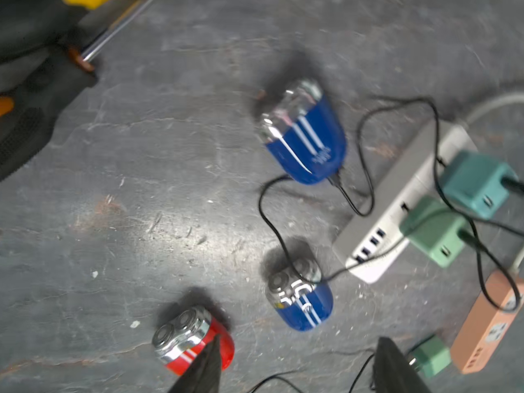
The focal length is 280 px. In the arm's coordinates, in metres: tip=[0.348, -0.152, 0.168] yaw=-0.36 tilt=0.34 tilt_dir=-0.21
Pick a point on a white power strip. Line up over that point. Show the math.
White power strip: pixel (370, 234)
Going straight down, the gripper lands at: (233, 191)
Error right in the image ≈ 0.117 m
Error up in the image ≈ -0.044 m
Image right, in the arm's axes = (cos(yaw), sin(yaw)) = (cos(-0.36), sin(-0.36)) = (0.936, -0.352)
Image up, in the arm's axes = (-sin(yaw), cos(yaw)) = (0.352, 0.936)
Move = error right · image right + error up · image up = 0.117 · (0.936, -0.352) + (-0.044) · (0.352, 0.936) = (0.094, -0.082) m
Goal = tip + move = (0.348, -0.152) + (0.094, -0.082) = (0.442, -0.234) m
Distance to move = √(0.094² + (-0.082)²) = 0.125 m
Lined up already (within 0.02 m)? 0.125 ≥ 0.02, so no
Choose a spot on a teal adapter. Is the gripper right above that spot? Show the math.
Teal adapter: pixel (471, 179)
Going straight down, the gripper lands at: (233, 191)
Error right in the image ≈ 0.183 m
Error up in the image ≈ 0.010 m
Image right, in the arm's axes = (cos(yaw), sin(yaw)) = (cos(-0.36), sin(-0.36)) = (0.936, -0.352)
Image up, in the arm's axes = (-sin(yaw), cos(yaw)) = (0.352, 0.936)
Move = error right · image right + error up · image up = 0.183 · (0.936, -0.352) + 0.010 · (0.352, 0.936) = (0.175, -0.055) m
Goal = tip + move = (0.348, -0.152) + (0.175, -0.055) = (0.523, -0.207) m
Distance to move = √(0.175² + (-0.055)²) = 0.183 m
Lined up (within 0.02 m)? 0.183 ≥ 0.02, so no
